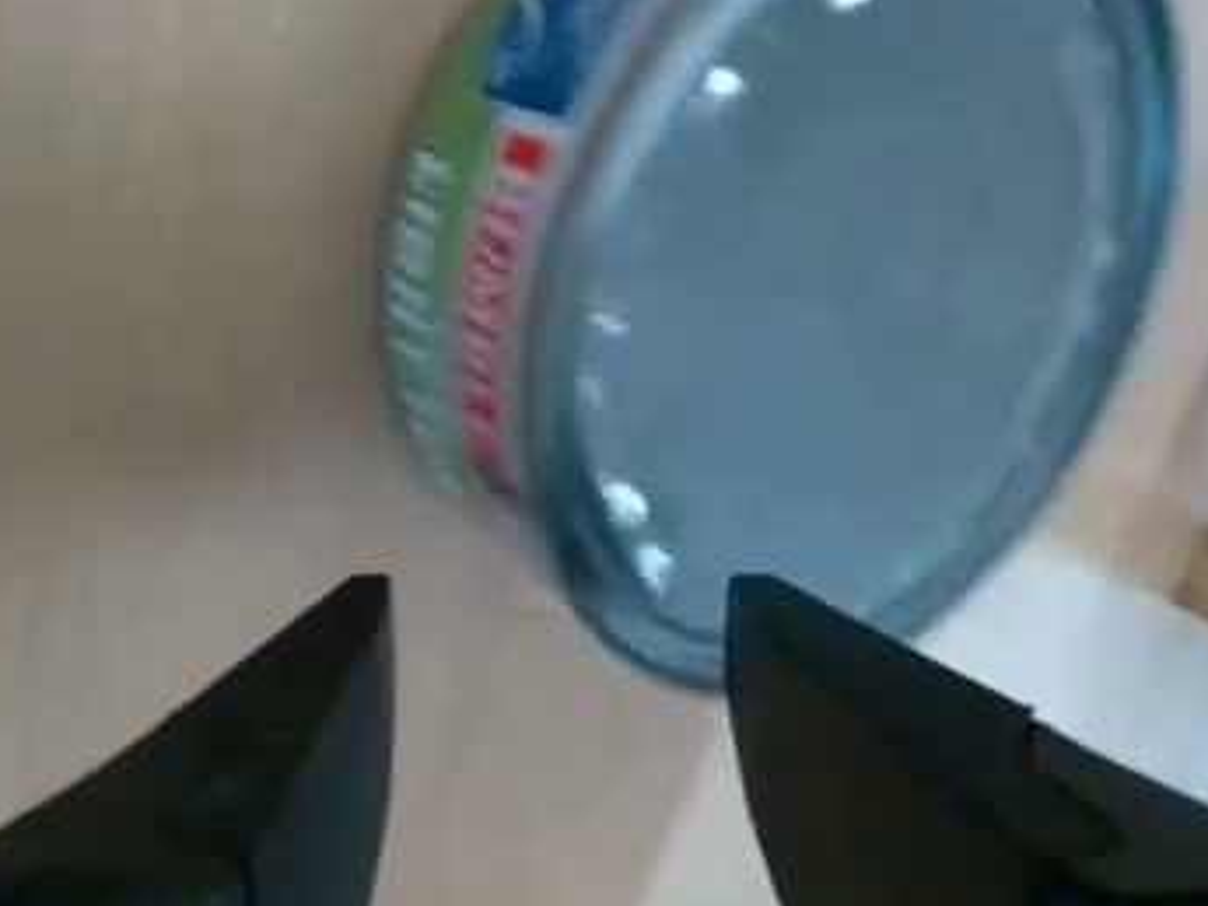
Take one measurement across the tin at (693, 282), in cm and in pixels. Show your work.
Physical size ≈ 8.9 cm
Edges: (378, 330), (1171, 211)
Size in the image = √((1171 - 378)² + (330 - 211)²) = 802 px
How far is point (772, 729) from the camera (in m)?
0.101
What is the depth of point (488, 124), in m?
0.104
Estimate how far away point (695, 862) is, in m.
0.185
